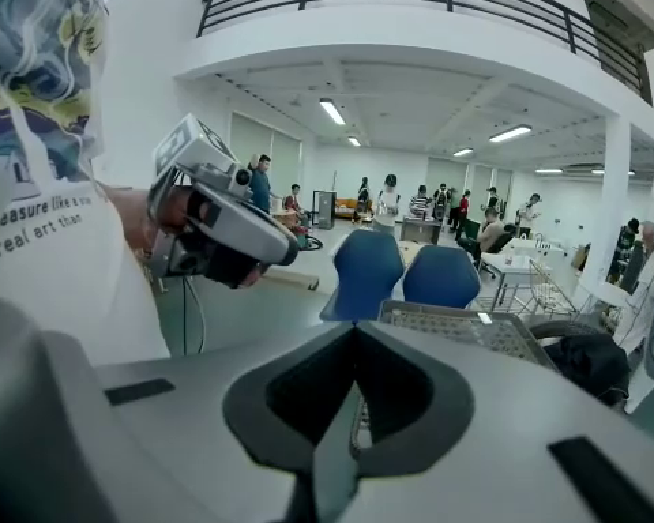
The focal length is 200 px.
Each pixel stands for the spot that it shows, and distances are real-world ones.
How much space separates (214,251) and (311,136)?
608.5 cm

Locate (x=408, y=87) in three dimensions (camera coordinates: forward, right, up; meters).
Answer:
(2.239, 1.151, 2.583)

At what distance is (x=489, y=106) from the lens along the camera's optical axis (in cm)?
200.5

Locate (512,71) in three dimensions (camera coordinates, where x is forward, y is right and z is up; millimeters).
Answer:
(902, 1676, 1702)

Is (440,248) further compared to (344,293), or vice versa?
(344,293)

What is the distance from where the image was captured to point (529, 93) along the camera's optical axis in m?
1.283

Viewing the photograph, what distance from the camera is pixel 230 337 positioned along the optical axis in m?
1.665

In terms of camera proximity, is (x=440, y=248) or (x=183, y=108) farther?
(x=183, y=108)

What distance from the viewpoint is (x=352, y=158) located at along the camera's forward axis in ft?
16.730

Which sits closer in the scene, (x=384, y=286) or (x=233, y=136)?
(x=384, y=286)

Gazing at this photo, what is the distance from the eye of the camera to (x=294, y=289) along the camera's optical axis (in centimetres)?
234.9

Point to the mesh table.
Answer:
(462, 328)

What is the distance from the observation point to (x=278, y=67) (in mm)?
2103

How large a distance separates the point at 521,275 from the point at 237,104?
4.955m

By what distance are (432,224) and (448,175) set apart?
5.908 ft

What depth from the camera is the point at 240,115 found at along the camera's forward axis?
322.8 centimetres

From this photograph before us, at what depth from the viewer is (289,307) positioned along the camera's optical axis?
206.5 centimetres

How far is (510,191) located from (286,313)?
6242 mm
